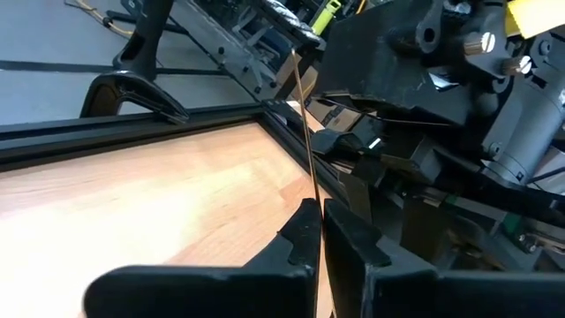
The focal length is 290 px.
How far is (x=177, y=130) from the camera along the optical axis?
28.1 centimetres

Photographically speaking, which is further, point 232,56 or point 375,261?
point 232,56

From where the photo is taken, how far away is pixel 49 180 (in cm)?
18.7

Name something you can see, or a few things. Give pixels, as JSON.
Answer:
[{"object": "gold blade", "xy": [306, 131]}]

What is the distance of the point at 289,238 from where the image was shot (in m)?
0.07

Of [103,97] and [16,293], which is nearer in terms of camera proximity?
[16,293]

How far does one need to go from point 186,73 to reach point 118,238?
6.935ft

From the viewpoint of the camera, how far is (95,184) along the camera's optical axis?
0.669 ft

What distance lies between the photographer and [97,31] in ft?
5.76

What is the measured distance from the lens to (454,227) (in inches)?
4.80

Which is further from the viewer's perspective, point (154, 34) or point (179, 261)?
point (154, 34)

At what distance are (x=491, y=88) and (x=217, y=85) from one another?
2.30 metres

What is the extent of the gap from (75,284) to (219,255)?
9.2cm

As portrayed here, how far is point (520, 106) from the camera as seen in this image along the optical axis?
4.79 inches

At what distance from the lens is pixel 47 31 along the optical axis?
4.878 feet

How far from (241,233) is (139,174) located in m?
0.10

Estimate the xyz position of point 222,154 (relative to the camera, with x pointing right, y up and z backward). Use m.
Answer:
(-0.069, 0.008, -0.314)

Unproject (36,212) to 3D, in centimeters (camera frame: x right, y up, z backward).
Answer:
(-14.9, -3.0, -17.0)
